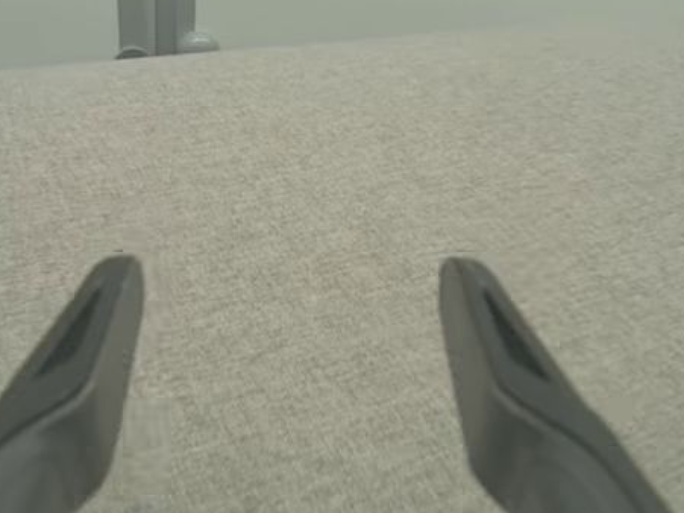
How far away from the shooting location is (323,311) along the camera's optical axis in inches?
6.91

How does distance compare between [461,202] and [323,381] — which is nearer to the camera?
[323,381]

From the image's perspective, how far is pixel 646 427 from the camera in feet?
0.541

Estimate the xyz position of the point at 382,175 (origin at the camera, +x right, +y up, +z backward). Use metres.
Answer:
(0.013, 0.025, -0.228)

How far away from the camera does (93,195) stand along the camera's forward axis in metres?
0.200

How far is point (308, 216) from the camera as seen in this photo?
206 mm

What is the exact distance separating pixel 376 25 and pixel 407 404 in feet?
1.732

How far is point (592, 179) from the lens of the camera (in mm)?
247

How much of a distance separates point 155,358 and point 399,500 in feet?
0.191

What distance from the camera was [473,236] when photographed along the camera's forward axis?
0.210m

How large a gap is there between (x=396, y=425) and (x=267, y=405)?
0.087 ft

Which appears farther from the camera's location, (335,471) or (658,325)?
(658,325)

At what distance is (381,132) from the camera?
25.0cm

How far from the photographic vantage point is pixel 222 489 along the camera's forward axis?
13.6cm

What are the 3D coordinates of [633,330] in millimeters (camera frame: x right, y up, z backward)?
(72, -18, -189)

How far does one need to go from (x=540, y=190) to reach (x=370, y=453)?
120 mm

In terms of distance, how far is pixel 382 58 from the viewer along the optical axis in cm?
30.6

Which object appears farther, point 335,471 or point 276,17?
point 276,17

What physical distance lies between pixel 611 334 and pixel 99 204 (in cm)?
13.7

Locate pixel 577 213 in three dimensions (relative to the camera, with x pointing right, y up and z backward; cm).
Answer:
(7.0, 1.3, -22.8)

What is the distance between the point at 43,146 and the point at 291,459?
132mm

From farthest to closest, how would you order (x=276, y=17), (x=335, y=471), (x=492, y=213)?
(x=276, y=17)
(x=492, y=213)
(x=335, y=471)

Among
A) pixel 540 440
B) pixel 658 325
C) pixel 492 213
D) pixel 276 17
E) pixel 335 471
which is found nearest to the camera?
pixel 540 440
